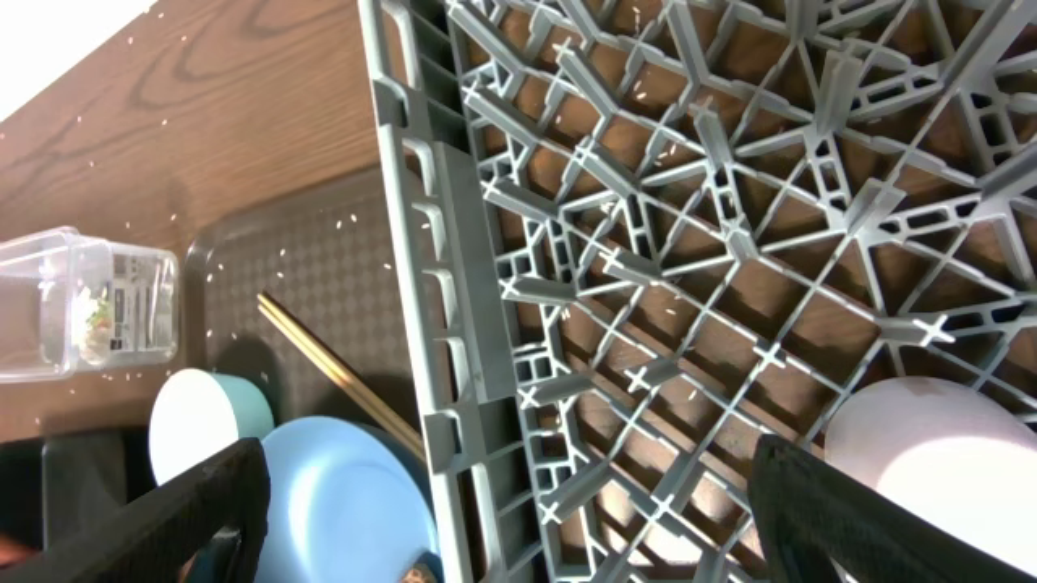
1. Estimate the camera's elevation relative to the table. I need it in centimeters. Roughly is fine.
about 32 cm
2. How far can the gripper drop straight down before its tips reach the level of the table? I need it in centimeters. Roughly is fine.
about 23 cm
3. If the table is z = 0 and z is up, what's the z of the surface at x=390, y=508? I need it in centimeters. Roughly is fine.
about 0 cm
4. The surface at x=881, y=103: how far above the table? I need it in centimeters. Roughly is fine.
about 2 cm
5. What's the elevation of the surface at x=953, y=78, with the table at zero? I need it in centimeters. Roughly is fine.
about 2 cm
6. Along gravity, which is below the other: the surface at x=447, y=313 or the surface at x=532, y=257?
the surface at x=532, y=257
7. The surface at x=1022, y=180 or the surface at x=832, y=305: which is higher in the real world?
the surface at x=1022, y=180
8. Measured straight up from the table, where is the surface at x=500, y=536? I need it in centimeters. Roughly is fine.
about 5 cm
